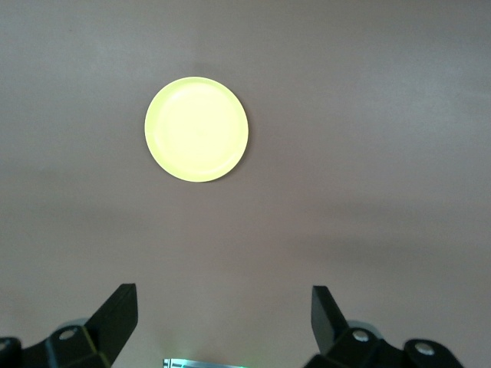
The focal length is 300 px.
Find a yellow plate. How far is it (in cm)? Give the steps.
Position in the image: (196, 129)
Endpoints: (196, 77), (196, 181)
Apparent size = 181 - 77 = 104 px
Real size ≈ 18.5 cm
Distance from the camera = focal length * real size / apparent size = 300 * 18.5 / 104 = 53.4 cm
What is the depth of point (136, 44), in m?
0.511
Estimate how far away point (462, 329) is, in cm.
61.1
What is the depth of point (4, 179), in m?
0.569
